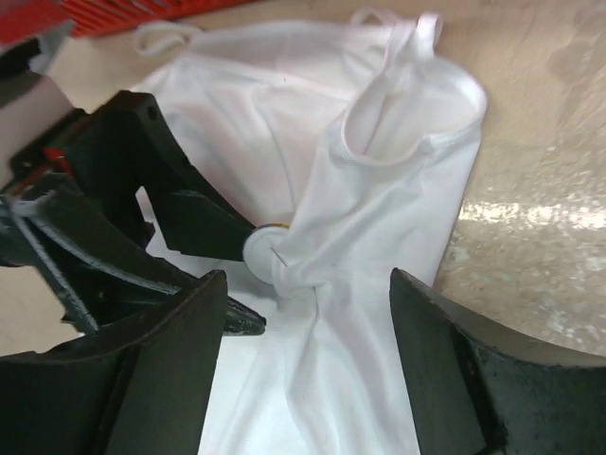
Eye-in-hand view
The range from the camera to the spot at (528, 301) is 0.178 meters.
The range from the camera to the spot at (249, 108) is 0.254 meters.
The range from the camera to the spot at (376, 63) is 0.203 meters.
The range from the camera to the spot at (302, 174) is 0.231 meters.
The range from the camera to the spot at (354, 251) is 0.215 meters.
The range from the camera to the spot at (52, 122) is 0.159 meters.
